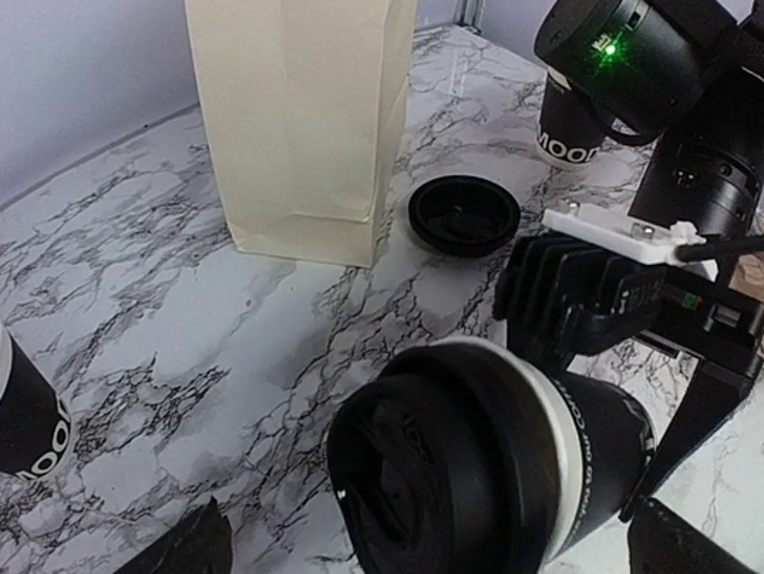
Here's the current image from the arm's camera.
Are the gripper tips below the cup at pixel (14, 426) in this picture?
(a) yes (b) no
a
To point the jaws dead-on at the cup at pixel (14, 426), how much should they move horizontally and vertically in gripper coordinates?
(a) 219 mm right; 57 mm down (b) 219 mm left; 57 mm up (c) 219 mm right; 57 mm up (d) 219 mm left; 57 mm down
d
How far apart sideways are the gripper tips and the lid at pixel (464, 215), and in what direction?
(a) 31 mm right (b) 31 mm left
a
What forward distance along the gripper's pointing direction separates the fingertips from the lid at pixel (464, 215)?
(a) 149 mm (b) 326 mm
b
